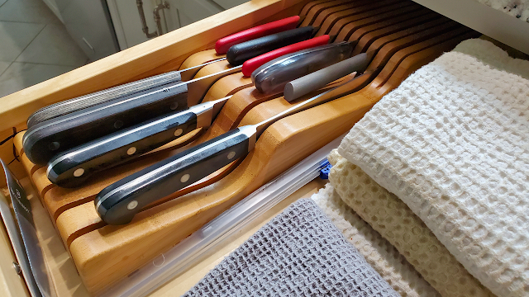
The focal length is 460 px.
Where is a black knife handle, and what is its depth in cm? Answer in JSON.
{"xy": [99, 121], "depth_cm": 30.8}
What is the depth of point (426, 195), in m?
0.253
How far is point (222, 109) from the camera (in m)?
0.345
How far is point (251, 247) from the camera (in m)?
0.278
